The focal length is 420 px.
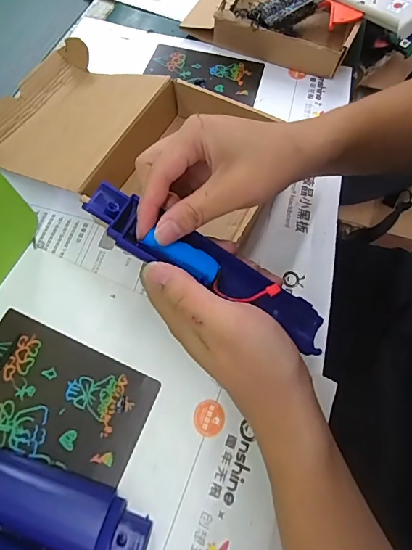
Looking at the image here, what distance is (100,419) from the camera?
364 millimetres

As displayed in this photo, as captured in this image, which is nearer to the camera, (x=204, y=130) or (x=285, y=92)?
(x=204, y=130)

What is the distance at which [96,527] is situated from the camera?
33.3cm

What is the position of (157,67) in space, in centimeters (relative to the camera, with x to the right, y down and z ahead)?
(-6.1, -26.2, 47.4)

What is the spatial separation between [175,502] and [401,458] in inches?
7.91

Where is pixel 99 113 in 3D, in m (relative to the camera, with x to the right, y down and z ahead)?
(-0.114, -0.173, 0.416)

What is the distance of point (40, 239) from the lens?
404mm

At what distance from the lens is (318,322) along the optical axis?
11.59 inches

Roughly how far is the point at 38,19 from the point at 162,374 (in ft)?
1.646

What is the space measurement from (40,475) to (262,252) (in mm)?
229

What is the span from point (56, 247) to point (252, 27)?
322 millimetres

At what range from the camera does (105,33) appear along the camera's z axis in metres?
0.482

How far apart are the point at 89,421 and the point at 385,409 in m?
0.260

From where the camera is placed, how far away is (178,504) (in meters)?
0.347

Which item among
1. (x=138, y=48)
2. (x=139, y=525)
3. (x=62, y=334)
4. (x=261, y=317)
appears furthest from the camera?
(x=138, y=48)

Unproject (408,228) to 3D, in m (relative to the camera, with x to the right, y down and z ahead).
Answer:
(0.393, -0.100, 0.809)

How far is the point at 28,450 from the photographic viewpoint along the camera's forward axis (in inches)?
14.00

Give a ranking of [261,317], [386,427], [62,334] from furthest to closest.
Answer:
[386,427] → [62,334] → [261,317]

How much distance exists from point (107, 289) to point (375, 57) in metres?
0.881

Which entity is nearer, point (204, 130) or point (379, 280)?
point (204, 130)

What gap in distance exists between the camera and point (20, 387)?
1.211ft

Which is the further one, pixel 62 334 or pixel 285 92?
pixel 285 92

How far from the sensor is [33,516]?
0.334 meters
